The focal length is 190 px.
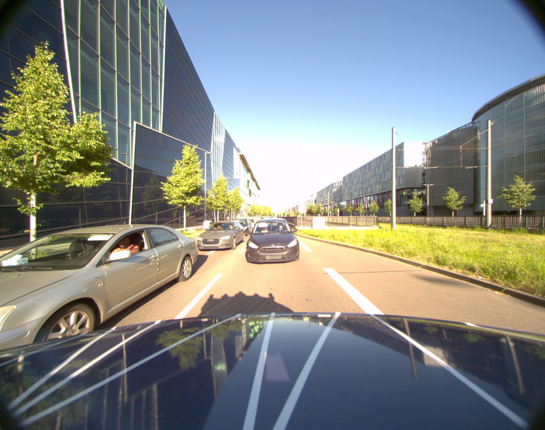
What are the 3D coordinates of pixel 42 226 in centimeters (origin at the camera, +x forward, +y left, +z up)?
(980, 1182, -47)

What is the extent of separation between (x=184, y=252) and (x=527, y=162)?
56438 millimetres

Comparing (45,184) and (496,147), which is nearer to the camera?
(45,184)

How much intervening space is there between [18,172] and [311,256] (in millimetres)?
10225

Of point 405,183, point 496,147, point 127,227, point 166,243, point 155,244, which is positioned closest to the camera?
point 155,244

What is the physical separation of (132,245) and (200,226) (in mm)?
28122

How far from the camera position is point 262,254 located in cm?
576

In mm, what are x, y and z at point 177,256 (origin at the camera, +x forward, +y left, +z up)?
(4450, 2225, -915)

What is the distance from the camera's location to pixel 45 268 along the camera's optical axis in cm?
313

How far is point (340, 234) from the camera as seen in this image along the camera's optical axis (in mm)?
14111

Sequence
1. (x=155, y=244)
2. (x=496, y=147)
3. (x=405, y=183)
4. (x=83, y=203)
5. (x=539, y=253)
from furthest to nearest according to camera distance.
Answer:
(x=405, y=183), (x=496, y=147), (x=83, y=203), (x=539, y=253), (x=155, y=244)

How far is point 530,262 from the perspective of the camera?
18.3 feet

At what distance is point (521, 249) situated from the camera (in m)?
8.18

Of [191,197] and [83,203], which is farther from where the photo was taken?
[191,197]

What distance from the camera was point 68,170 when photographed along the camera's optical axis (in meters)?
6.83

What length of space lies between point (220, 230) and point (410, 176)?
7827cm

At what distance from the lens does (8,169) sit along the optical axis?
521cm

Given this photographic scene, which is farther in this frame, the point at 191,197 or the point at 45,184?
the point at 191,197

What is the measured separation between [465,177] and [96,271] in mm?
65297

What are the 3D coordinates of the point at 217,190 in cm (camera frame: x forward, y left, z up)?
(2603, 767, 364)

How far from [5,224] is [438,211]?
254 ft

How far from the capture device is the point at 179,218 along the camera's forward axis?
23617 millimetres

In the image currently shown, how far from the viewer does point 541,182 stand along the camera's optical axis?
107 feet
